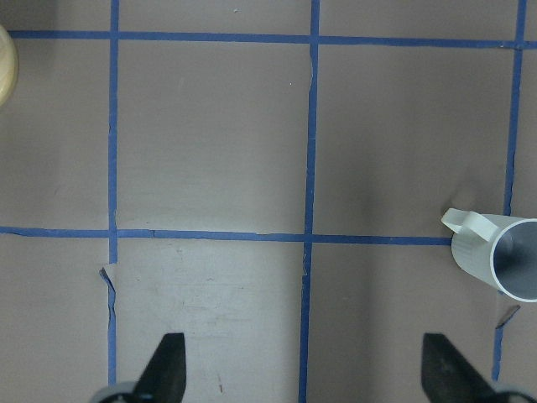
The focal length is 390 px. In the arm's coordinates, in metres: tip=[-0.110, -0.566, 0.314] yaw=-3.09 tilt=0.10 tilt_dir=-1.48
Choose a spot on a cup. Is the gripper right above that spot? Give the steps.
Cup: pixel (492, 247)
Spot straight below the gripper: (284, 246)
Error right in the image ≈ 0.201 m
Error up in the image ≈ 0.009 m
Image right, in the arm's axes = (cos(yaw), sin(yaw)) = (cos(-3.09), sin(-3.09)) = (-0.999, -0.052)
Image up, in the arm's axes = (-sin(yaw), cos(yaw)) = (0.052, -0.999)
Move = error right × image right + error up × image up = 0.201 × (-0.999, -0.052) + 0.009 × (0.052, -0.999) = (-0.200, -0.019) m
Goal = tip + move = (-0.110, -0.566) + (-0.200, -0.019) = (-0.310, -0.585) m
Distance to move = √((-0.200)² + (-0.019)²) = 0.201 m
Lined up (within 0.02 m)? 0.201 ≥ 0.02, so no
